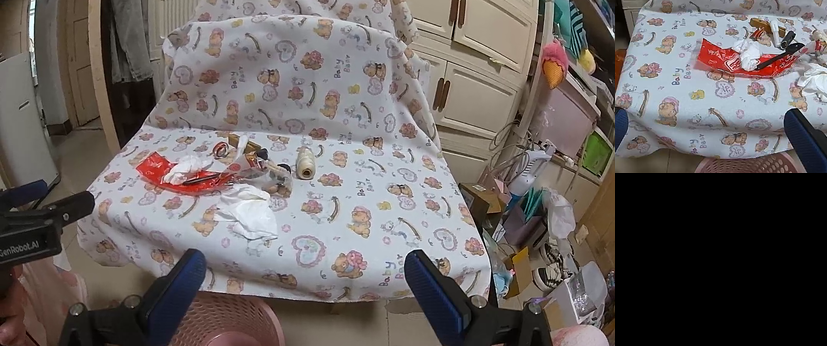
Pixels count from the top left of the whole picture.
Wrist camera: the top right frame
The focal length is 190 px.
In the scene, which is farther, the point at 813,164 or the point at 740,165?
the point at 740,165

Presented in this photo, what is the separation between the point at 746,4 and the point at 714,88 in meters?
0.201

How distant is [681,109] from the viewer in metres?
0.207

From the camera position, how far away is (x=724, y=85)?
23.7 cm

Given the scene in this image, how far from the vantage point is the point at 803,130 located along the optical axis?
88mm

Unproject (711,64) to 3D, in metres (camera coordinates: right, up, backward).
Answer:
(-0.013, 0.029, -0.240)

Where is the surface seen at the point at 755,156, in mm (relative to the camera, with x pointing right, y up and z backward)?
(56, -112, -278)

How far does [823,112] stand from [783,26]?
20.0 cm

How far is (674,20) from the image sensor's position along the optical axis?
0.330m

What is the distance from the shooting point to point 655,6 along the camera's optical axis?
0.331 meters

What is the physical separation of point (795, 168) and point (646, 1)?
71.4cm

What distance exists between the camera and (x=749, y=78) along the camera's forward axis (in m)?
0.248

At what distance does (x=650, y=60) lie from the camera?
0.829 feet

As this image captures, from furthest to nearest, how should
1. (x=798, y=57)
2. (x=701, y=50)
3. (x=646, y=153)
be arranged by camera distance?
(x=646, y=153), (x=798, y=57), (x=701, y=50)

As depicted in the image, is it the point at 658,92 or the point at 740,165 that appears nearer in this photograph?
the point at 658,92

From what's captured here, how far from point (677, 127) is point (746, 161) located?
0.998 feet

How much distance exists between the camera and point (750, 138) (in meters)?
0.264
